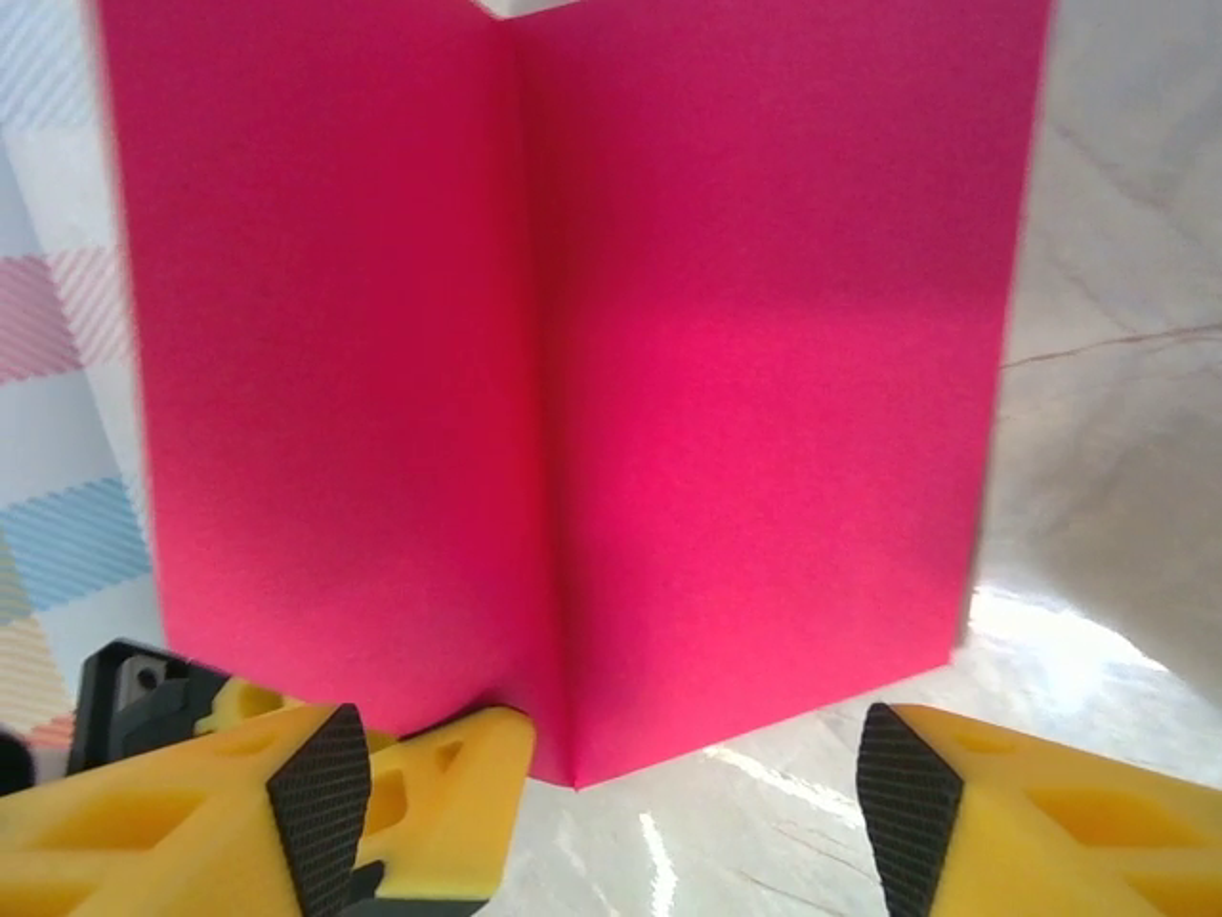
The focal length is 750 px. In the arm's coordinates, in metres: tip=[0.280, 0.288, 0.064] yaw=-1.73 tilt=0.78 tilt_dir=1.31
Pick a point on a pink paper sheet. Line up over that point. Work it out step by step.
Pink paper sheet: pixel (592, 430)
Spot straight below the gripper: (824, 584)
Gap right in the image ≈ -0.049 m
Gap up in the image ≈ 0.017 m
Image right, in the arm's axes = (cos(yaw), sin(yaw)) = (cos(-1.73), sin(-1.73)) = (-0.159, -0.987)
Image up, in the arm's axes = (-sin(yaw), cos(yaw)) = (0.987, -0.159)
Move = gap right × image right + gap up × image up = -0.049 × (-0.159, -0.987) + 0.017 × (0.987, -0.159) = (0.025, 0.046) m
New position = tip + move = (0.280, 0.288) + (0.025, 0.046) = (0.305, 0.334) m
Distance to move = √(0.025² + 0.046²) = 0.052 m
Lined up before moving (within 0.02 m)? 0.052 ≥ 0.02, so no
